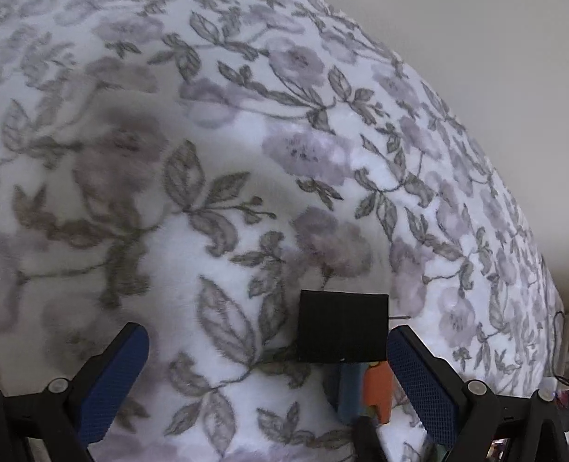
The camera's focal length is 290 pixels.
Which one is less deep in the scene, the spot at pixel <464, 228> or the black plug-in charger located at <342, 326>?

black plug-in charger located at <342, 326>

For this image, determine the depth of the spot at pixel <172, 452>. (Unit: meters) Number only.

0.118

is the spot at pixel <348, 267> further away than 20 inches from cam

no

